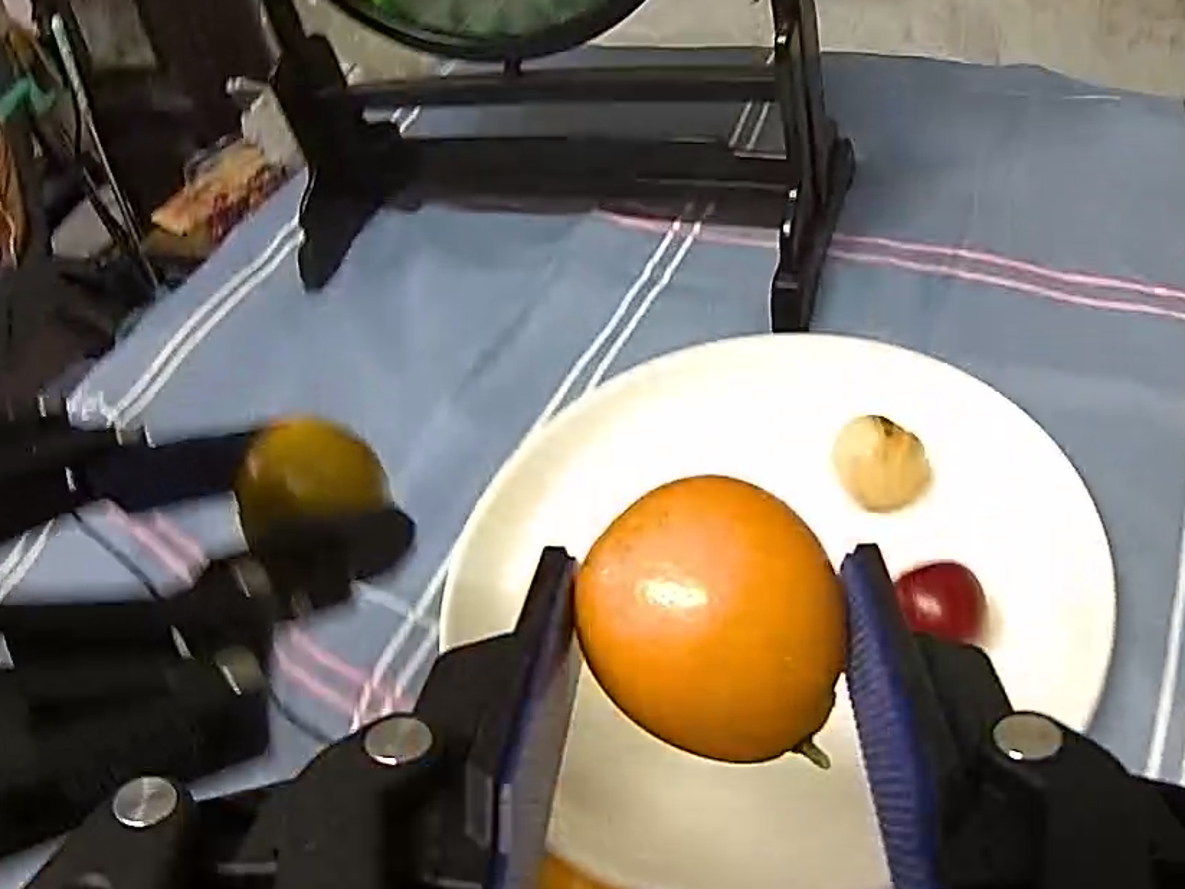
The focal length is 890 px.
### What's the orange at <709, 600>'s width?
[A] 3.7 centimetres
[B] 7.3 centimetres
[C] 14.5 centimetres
A

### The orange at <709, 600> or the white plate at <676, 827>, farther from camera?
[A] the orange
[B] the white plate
B

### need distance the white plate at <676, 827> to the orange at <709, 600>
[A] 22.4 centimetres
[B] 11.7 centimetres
A

